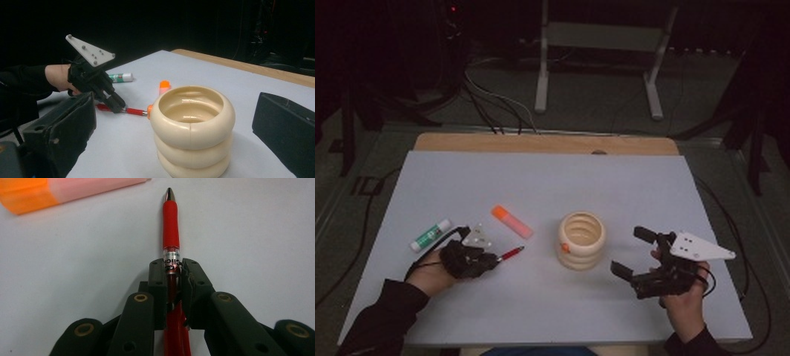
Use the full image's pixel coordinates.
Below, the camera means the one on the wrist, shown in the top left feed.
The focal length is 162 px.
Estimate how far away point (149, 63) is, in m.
0.597
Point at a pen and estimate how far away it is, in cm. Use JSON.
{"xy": [132, 111], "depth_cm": 34.8}
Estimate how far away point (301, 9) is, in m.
1.377
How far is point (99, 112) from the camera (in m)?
0.377
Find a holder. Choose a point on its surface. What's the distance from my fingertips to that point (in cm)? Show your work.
Where the fingertips would meet: at (169, 98), depth ≈ 11.2 cm
Holder: at (193, 125), depth ≈ 16.2 cm
Ahead = object depth − fingertip depth = 16.2 − 11.2 = 5.0 cm
Right of the fingertips ≈ 2.8 cm
Down from the fingertips ≈ 3.1 cm
Distance = √(ahead² + right² + down²) = √(5.0² + 2.8² + 3.1²) = 6.5 cm
